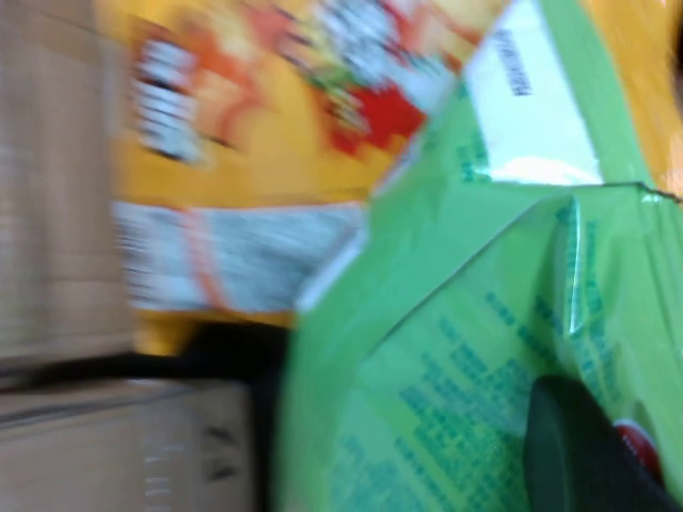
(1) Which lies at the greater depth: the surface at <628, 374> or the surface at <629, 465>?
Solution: The surface at <628, 374>.
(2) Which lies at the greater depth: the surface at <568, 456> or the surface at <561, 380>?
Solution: The surface at <561, 380>.
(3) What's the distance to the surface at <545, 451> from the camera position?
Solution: 10.2 centimeters.
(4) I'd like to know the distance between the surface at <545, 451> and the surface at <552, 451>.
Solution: 0.5 centimeters.
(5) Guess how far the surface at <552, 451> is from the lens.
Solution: 9.7 centimeters.
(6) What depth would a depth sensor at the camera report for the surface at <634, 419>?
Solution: 9.7 centimeters.
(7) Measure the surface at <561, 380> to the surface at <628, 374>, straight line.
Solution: 1.0 centimeters.
